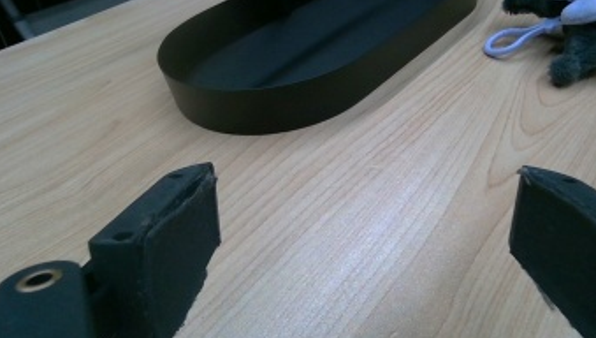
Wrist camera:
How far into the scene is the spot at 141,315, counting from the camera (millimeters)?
69 millimeters
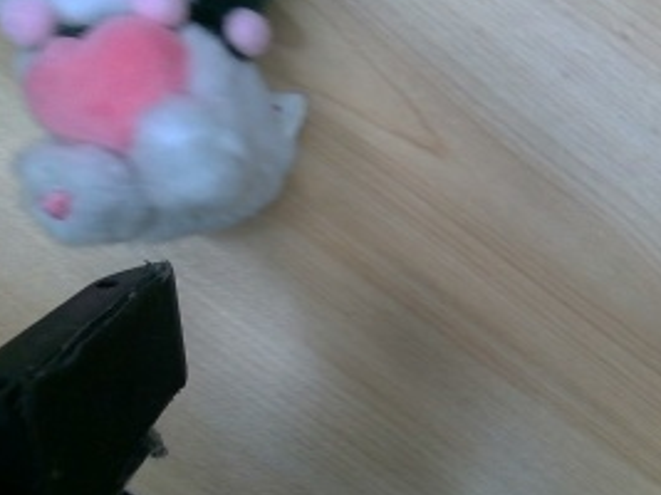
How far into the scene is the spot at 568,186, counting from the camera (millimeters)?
146 millimeters
